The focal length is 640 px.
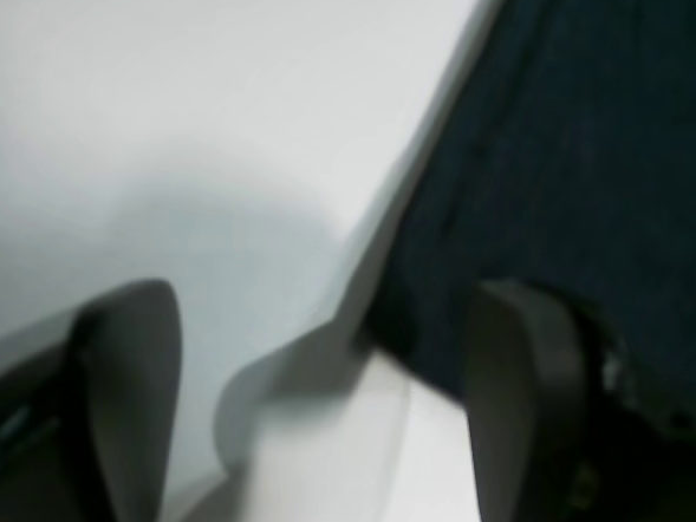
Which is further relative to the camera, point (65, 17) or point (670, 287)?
point (670, 287)

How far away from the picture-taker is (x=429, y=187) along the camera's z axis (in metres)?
0.146

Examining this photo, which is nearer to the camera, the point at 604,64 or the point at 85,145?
the point at 85,145

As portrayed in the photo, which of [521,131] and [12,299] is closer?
[12,299]

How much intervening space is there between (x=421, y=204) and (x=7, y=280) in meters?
0.084

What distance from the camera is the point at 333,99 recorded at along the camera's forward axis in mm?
140

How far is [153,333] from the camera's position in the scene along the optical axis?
9.6cm

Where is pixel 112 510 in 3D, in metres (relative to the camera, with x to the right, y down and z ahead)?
(-0.031, 0.033, 0.082)

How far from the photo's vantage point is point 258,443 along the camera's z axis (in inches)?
4.75

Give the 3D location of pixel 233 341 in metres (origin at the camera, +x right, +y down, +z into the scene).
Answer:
(-0.022, 0.016, 0.122)

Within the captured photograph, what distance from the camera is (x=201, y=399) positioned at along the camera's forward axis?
0.388ft

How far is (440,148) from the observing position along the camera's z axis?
14.9 cm

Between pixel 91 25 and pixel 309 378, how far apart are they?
78mm

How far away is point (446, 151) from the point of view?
0.149m

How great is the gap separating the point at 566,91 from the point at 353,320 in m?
0.083

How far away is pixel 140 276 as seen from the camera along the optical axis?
118 millimetres

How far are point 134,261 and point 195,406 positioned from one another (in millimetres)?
29

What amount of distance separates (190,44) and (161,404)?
7.2 centimetres

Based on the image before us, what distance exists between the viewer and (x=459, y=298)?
0.144 metres

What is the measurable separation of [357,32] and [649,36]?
0.087 metres

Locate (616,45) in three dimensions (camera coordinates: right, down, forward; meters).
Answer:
(0.069, -0.055, 0.175)
